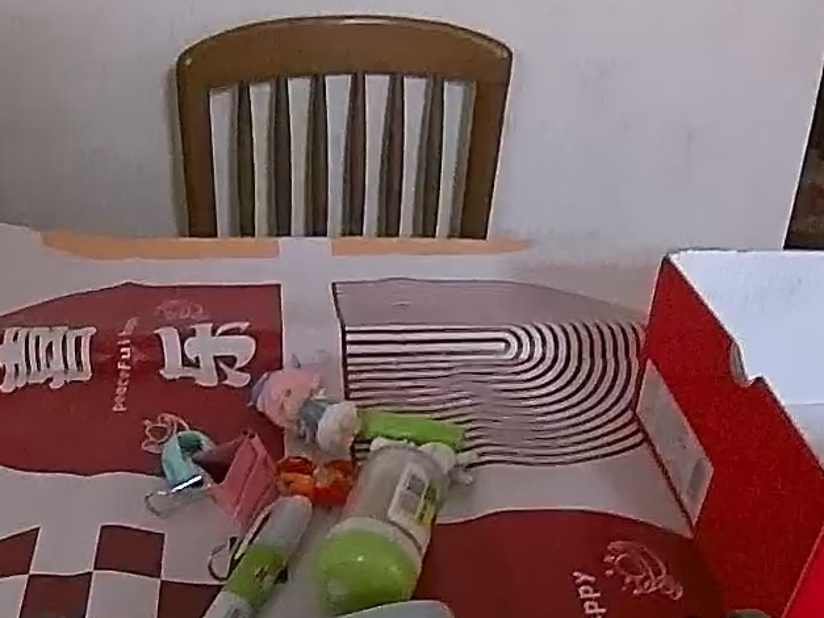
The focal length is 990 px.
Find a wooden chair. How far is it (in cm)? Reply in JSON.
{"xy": [344, 130], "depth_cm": 137.8}
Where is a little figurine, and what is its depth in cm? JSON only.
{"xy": [301, 406], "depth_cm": 55.0}
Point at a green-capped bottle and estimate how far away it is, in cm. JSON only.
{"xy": [380, 521], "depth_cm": 44.6}
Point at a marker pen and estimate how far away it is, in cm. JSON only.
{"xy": [235, 600], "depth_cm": 43.7}
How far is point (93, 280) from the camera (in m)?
0.697
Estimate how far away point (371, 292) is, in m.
0.700
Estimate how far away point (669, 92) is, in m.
1.412
